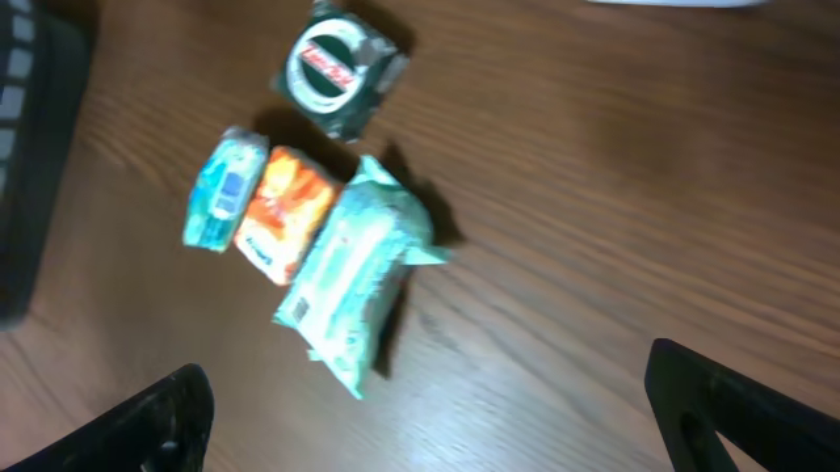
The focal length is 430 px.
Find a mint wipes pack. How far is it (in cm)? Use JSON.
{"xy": [374, 237], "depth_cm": 23.1}
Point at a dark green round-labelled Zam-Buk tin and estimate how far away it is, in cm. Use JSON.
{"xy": [345, 63], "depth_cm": 24.9}
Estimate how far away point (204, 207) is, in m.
0.265
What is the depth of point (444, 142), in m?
0.248
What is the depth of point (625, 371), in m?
0.209
